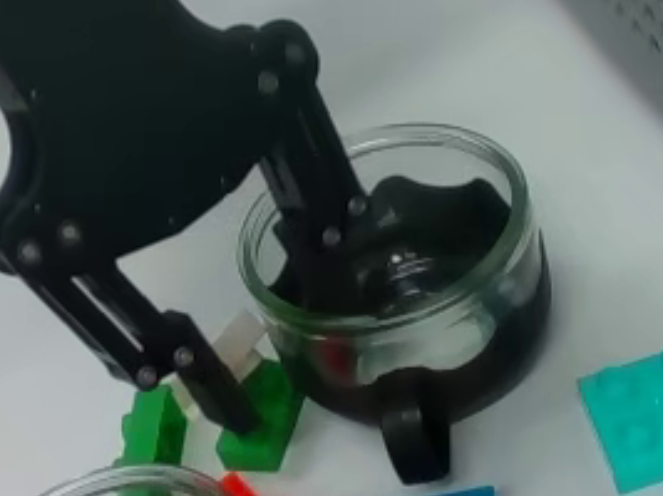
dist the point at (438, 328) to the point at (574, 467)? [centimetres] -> 5.1
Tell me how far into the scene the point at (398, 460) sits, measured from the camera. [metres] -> 0.360
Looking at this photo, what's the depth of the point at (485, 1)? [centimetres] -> 53.1
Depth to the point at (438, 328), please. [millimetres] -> 356
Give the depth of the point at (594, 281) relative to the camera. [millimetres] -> 416
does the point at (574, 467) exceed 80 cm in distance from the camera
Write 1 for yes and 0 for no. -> 0
